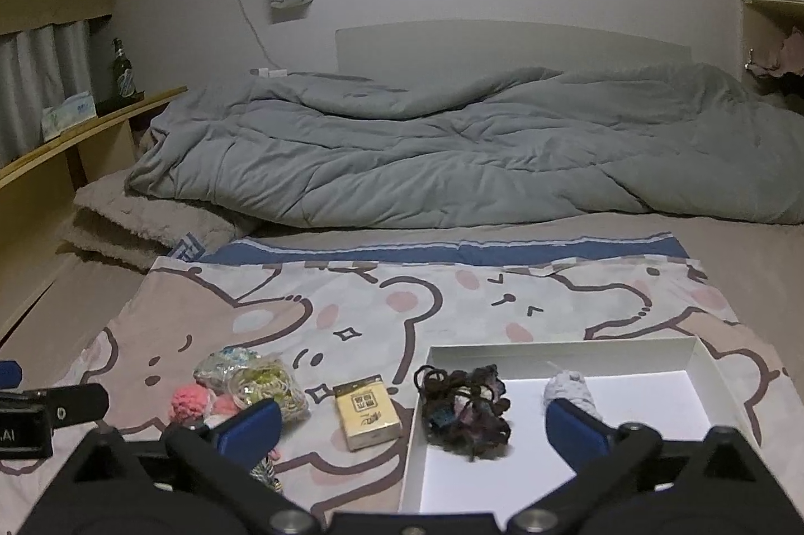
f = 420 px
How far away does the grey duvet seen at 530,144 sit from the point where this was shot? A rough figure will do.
about 82 centimetres
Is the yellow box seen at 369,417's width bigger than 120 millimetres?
no
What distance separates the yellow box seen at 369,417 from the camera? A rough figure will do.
about 39 centimetres
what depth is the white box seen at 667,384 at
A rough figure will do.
about 41 centimetres
